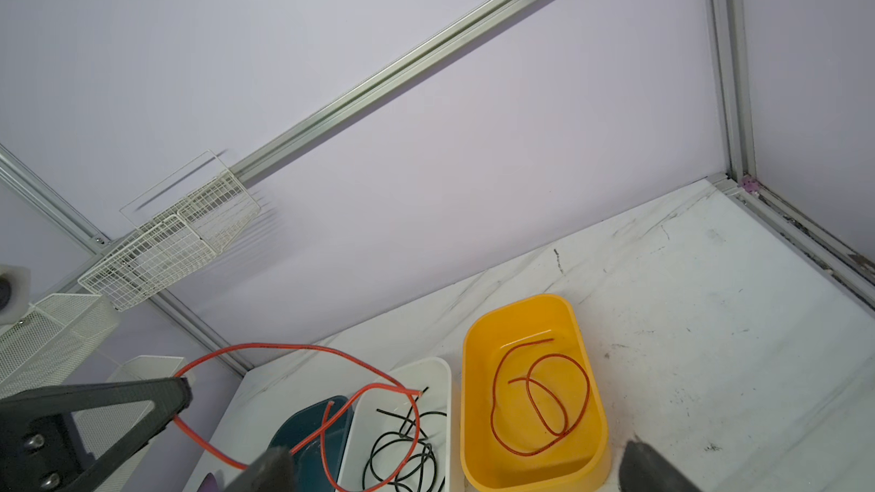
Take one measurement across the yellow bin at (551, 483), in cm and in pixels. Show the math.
Real span ≈ 17.3 cm
Opposite edges: (460, 415), (597, 388)
Span in pixels = sqrt((597 - 460)^2 + (415 - 388)^2) = 140 px
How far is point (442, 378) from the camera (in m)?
0.56
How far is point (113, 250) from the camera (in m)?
0.77
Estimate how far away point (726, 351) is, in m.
0.42
